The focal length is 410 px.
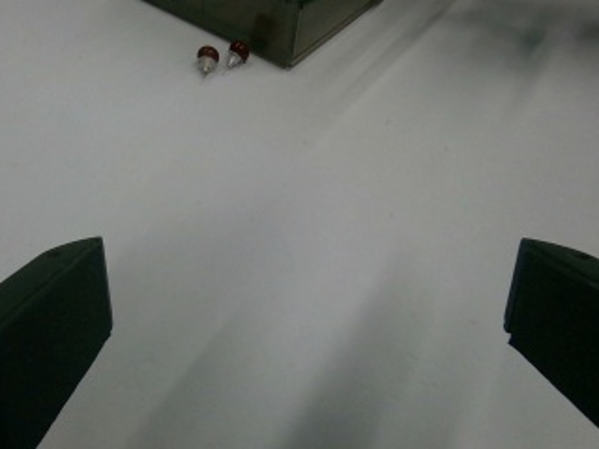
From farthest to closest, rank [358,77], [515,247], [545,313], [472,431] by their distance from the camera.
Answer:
[358,77], [515,247], [472,431], [545,313]

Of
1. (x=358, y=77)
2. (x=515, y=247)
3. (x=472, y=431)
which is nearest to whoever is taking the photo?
(x=472, y=431)

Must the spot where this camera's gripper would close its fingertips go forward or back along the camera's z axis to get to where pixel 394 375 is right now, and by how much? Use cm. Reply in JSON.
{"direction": "forward", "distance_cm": 2.1}

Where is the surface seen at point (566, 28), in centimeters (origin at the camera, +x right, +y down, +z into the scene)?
(18.7, -13.8, 29.8)

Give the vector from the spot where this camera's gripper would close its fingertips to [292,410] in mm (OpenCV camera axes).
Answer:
(-4, 49, 9)

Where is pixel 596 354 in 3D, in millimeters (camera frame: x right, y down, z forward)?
(48, 21, 70)

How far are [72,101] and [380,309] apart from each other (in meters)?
0.167

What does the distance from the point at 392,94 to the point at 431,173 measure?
0.057 meters

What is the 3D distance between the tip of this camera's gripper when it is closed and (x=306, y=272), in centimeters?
3.9

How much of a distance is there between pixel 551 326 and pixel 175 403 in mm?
99

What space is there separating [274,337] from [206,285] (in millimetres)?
30

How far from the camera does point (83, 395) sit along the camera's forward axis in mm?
115

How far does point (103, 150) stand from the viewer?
6.71 inches

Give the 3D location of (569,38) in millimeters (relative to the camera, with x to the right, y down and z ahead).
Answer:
(185, -128, 291)

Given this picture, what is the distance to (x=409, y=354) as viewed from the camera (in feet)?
0.458

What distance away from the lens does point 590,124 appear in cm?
23.4

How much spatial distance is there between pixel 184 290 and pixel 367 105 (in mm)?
136

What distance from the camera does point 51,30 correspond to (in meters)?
0.214

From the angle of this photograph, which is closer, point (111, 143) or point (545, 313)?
point (545, 313)

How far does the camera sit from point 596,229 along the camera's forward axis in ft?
0.614

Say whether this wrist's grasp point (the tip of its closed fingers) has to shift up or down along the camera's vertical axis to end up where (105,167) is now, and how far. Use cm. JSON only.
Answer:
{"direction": "up", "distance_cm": 3.2}

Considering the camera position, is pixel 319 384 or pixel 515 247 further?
pixel 515 247

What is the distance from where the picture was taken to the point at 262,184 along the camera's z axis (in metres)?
0.173

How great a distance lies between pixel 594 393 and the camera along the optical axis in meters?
0.070

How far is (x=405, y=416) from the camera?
12.7cm

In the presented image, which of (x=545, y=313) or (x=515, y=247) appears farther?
(x=515, y=247)

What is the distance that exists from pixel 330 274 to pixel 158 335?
0.065m
